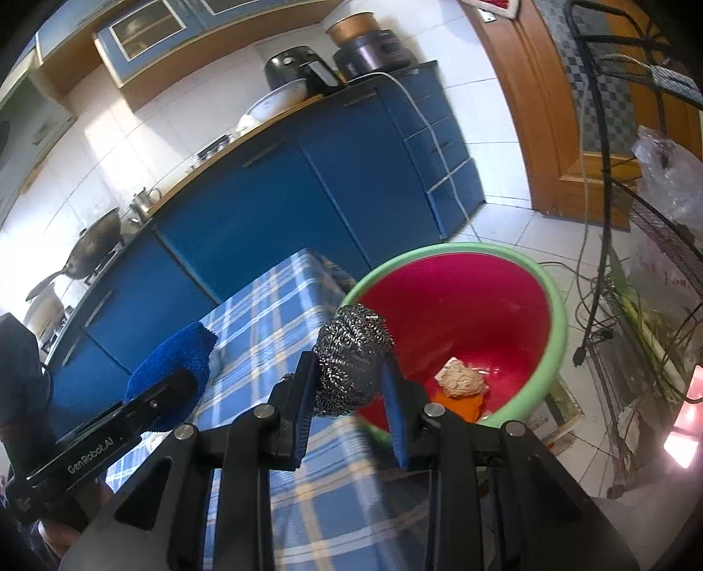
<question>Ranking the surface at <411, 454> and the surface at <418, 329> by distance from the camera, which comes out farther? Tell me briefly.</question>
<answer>Looks like the surface at <418, 329>.</answer>
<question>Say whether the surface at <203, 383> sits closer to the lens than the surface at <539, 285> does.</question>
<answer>Yes.</answer>
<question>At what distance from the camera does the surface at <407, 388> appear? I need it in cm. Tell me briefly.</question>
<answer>Roughly 8.9 centimetres from the viewpoint.</answer>
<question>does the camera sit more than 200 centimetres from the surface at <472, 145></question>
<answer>No.</answer>
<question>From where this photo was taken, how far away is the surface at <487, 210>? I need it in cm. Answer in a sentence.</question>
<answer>I'd say 119.2 centimetres.</answer>
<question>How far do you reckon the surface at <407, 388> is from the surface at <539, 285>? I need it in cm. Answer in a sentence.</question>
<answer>It's about 20.4 centimetres.</answer>
